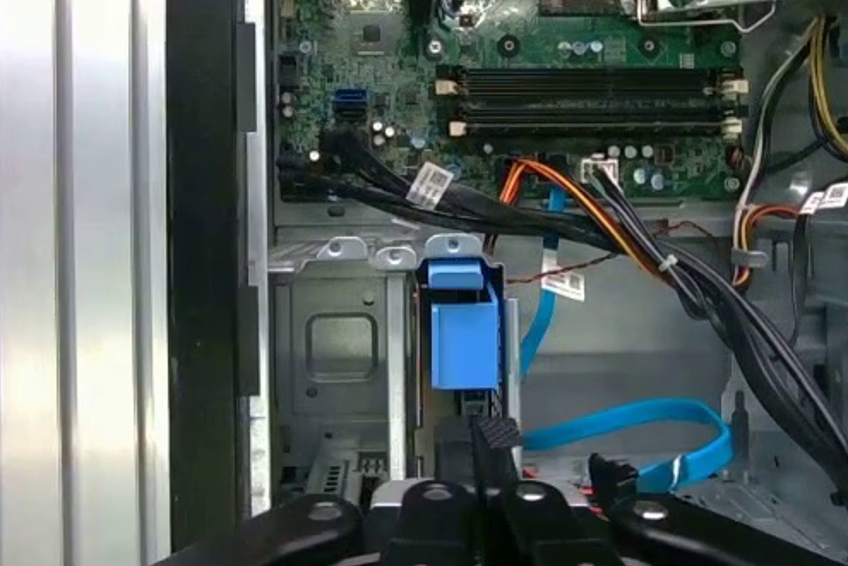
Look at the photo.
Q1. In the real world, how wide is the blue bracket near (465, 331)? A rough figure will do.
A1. roughly 2 cm

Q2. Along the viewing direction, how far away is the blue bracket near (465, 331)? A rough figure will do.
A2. roughly 21 cm

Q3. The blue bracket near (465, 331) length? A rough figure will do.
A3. roughly 4 cm

